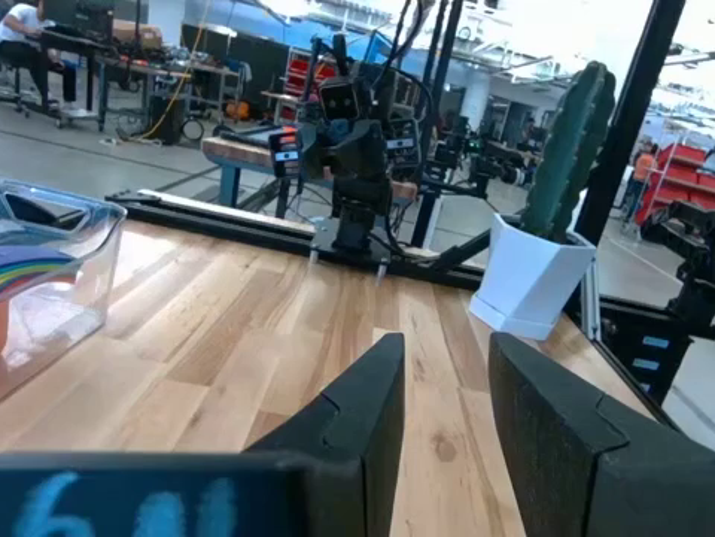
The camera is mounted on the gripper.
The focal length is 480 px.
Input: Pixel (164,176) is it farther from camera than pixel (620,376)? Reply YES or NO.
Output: YES
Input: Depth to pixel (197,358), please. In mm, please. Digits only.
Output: 451
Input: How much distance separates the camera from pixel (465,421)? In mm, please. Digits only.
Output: 430
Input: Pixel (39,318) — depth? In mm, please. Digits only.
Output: 382
